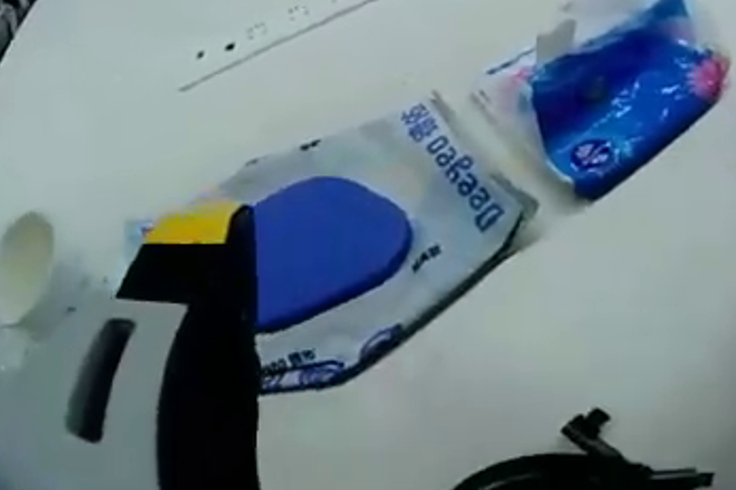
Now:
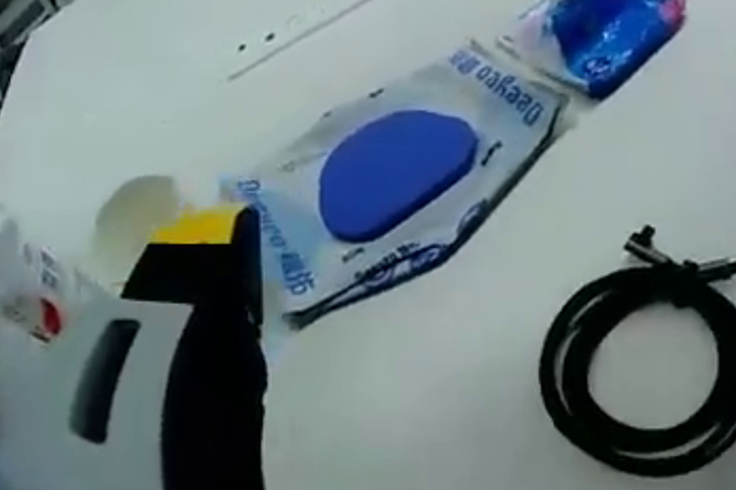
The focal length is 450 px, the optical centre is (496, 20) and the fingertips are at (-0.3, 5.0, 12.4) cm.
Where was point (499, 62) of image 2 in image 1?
[462, 131]
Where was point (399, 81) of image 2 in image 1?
[340, 135]
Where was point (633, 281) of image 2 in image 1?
[564, 467]
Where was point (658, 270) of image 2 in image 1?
[600, 462]
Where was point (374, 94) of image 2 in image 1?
[307, 146]
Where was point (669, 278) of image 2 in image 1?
[612, 474]
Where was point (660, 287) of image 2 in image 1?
[597, 482]
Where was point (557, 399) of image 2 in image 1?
out of view
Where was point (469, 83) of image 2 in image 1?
[418, 156]
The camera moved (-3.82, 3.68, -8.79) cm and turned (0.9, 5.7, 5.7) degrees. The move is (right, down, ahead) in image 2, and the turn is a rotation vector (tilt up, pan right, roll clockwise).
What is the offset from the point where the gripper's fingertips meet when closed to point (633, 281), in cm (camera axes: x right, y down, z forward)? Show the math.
Same point in image 1: (564, 467)
Lens distortion: too large to triangulate
Depth by eye ≈ 18.9 cm
Right of the camera ≈ 6.8 cm
Down from the camera ≈ 12.9 cm
From the fingertips = (right, down, depth) - fingertips = (6.8, 12.9, 18.9) - (-0.3, 5.0, 12.4) = (7.1, 7.9, 6.5) cm
Would closing now pinch that exact spot? no
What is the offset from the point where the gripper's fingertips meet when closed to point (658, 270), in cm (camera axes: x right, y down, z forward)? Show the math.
Same point in image 1: (600, 462)
Lens distortion: too large to triangulate
Depth by eye ≈ 18.9 cm
Right of the camera ≈ 8.1 cm
Down from the camera ≈ 12.4 cm
From the fingertips = (right, down, depth) - fingertips = (8.1, 12.4, 18.9) - (-0.3, 5.0, 12.4) = (8.4, 7.4, 6.5) cm
Would closing now pinch that exact spot? no
